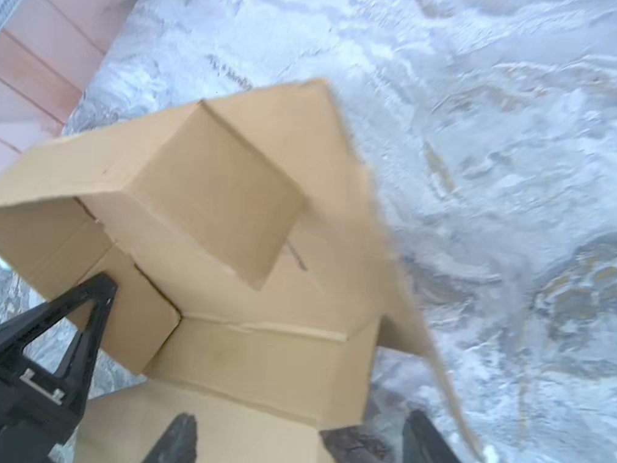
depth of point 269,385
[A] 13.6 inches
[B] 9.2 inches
B
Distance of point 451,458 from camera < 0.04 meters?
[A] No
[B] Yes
A
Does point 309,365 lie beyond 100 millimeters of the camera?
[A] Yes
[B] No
A
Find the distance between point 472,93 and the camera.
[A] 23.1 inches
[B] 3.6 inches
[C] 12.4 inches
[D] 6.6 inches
C
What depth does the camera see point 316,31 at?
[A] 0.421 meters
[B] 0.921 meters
A
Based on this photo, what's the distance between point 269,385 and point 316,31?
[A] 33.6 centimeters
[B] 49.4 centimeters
A
